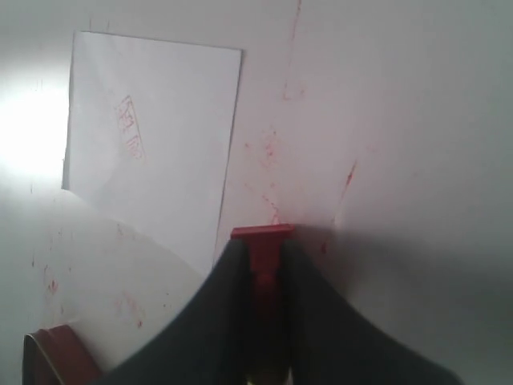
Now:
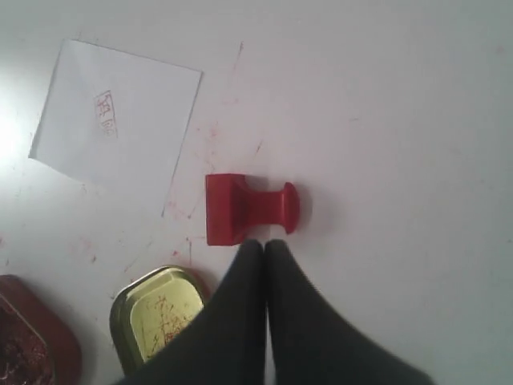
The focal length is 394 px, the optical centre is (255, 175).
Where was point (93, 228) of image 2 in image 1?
[134, 283]
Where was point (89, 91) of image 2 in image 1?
[108, 98]
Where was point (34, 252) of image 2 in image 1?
[83, 303]
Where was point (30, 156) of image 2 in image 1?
[62, 186]
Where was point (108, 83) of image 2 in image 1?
[127, 84]
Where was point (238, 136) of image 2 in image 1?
[311, 156]
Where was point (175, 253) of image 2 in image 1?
hidden
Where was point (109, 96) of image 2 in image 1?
[130, 104]
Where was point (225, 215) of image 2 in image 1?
hidden
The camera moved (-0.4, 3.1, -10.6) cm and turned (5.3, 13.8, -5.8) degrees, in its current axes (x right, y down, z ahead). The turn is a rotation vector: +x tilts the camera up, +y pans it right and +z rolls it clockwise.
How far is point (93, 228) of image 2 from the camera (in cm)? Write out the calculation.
Same point in image 1: (134, 283)
Lens distortion: small
With the camera's turn undone = (134, 283) rotated by (-5.3, -13.8, 5.8) degrees = (-1, 319)
Parallax in x = -1 - 93 = -94 px
Pixels from centre = -1 - 255 = -256 px
Depth = (focal length × move right - pixels from centre × move ahead) / parallax = (394 × (-0.4) - (-256) × (-10.6)) / (-94) = (-157.6 - 2713.6) / (-94) = -2871.2 / (-94) = 30.5 cm
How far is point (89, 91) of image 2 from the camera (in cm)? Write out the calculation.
Same point in image 1: (108, 98)
Lens distortion: small
With the camera's turn undone = (108, 98) rotated by (-5.3, -13.8, 5.8) degrees = (-1, 107)
Parallax in x = -1 - 89 = -90 px
Pixels from centre = -1 - 255 = -256 px
Depth = (focal length × move right - pixels from centre × move ahead) / parallax = (394 × (-0.4) - (-256) × (-10.6)) / (-90) = (-157.6 - 2713.6) / (-90) = -2871.2 / (-90) = 31.9 cm
